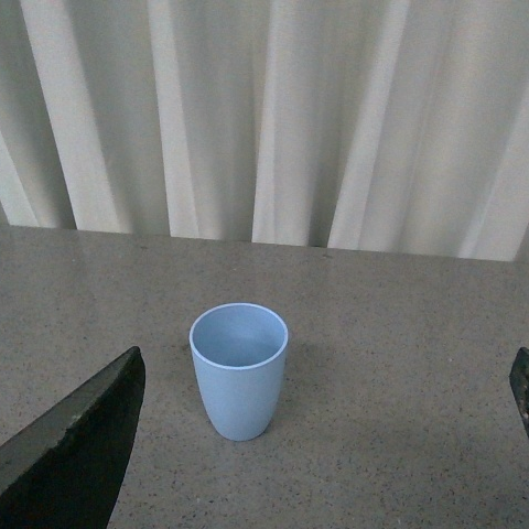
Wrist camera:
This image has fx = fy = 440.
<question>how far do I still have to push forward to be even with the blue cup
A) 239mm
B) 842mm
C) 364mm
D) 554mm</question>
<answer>A</answer>
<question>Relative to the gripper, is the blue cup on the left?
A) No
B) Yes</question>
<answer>B</answer>
